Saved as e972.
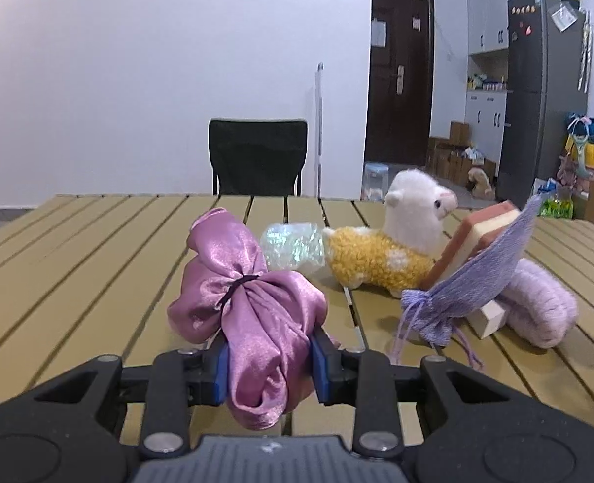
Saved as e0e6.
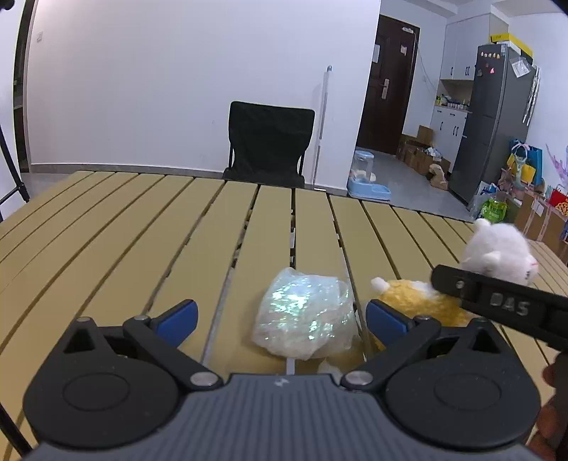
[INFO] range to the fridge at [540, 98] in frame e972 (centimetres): 215
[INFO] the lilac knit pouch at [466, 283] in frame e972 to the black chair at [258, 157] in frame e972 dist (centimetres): 116
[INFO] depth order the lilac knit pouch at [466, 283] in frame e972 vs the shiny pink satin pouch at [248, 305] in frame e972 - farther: lilac knit pouch
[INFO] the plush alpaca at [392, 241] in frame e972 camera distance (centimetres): 33
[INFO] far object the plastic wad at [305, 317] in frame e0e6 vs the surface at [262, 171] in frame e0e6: surface at [262, 171] in frame e0e6
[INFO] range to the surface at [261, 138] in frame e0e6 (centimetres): 107
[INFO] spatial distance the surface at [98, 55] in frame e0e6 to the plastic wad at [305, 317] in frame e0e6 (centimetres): 213
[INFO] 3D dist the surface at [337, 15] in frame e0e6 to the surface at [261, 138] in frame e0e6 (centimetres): 96
